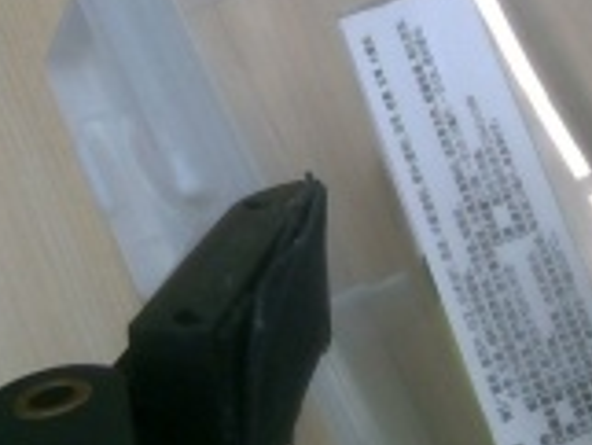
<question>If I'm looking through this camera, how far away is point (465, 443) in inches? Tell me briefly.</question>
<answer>Around 9.1 inches.</answer>
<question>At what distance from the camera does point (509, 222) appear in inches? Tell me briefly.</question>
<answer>Close to 5.7 inches.</answer>
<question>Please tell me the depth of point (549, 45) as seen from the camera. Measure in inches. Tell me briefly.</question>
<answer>Looks like 9.7 inches.</answer>
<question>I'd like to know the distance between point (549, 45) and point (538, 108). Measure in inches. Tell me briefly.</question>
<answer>About 0.9 inches.</answer>
